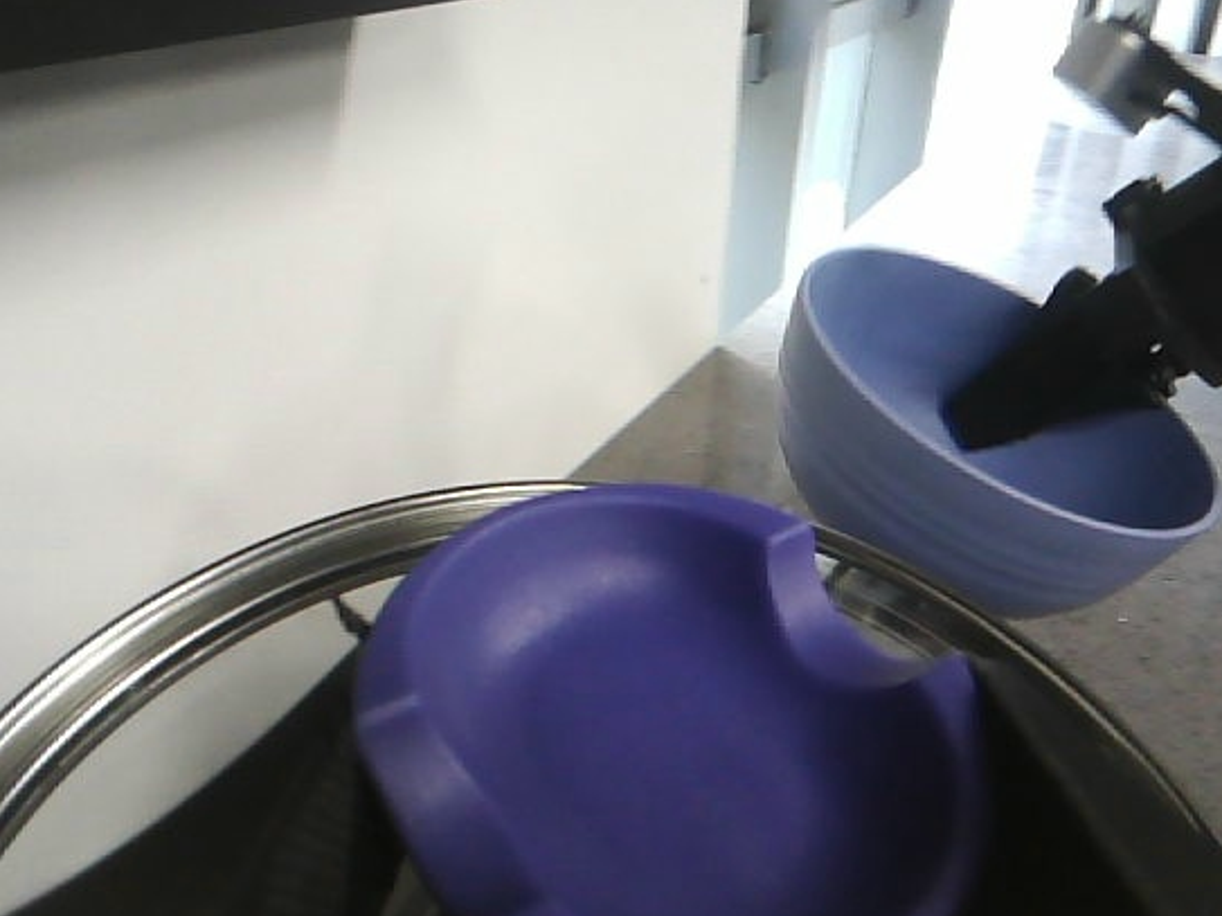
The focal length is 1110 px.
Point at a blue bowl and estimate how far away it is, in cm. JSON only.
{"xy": [1038, 525], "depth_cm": 31.9}
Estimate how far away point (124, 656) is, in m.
0.157
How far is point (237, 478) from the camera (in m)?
0.410
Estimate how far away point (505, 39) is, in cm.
49.3
